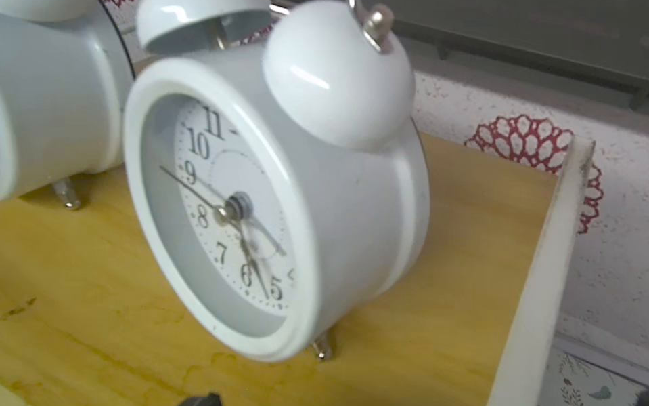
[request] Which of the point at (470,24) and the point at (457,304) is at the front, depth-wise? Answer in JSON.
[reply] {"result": "point at (457,304)"}
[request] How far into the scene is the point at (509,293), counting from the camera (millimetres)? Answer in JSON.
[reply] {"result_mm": 169}
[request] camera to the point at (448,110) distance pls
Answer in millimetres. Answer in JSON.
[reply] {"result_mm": 501}
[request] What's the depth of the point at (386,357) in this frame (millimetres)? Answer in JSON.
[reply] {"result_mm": 155}
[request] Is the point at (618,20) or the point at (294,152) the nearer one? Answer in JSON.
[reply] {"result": "point at (294,152)"}
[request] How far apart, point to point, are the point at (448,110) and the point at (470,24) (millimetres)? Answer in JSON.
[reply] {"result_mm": 170}
